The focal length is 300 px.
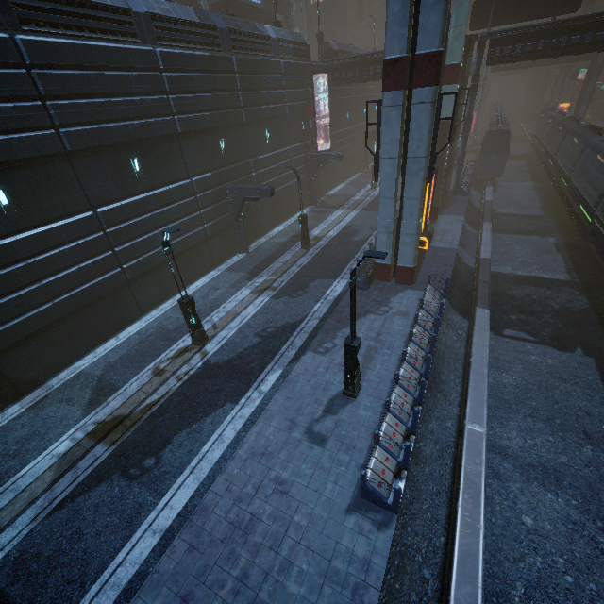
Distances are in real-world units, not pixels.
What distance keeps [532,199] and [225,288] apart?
31.3m

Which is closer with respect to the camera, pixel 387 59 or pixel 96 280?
pixel 387 59

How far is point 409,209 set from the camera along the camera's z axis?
48.4ft

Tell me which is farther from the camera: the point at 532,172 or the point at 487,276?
the point at 532,172

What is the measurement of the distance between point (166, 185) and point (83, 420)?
12.3 m

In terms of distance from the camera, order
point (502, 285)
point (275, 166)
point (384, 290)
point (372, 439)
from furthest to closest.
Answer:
1. point (275, 166)
2. point (502, 285)
3. point (384, 290)
4. point (372, 439)

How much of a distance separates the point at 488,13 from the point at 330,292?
2958 centimetres

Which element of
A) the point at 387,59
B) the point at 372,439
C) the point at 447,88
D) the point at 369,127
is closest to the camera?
the point at 372,439

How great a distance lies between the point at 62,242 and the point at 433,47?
54.2 ft

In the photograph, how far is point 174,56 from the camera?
50.7ft

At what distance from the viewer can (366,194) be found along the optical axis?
32938 mm

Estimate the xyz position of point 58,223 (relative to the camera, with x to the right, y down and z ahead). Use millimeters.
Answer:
(-10035, -3241, 12422)

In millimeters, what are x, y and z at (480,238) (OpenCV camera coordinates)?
(13037, -4644, 22016)

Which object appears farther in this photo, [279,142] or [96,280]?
[279,142]

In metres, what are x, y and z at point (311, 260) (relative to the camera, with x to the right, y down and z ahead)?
(0.68, -2.81, 20.67)

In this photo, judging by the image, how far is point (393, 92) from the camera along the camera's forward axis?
41.2 feet

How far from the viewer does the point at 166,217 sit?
16.8m

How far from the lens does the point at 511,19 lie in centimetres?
2556

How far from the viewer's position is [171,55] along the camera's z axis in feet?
50.3

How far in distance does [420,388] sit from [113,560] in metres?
9.66

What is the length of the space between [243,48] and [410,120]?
1438cm

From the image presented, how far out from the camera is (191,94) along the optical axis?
55.1 ft

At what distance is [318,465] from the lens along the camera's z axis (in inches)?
356
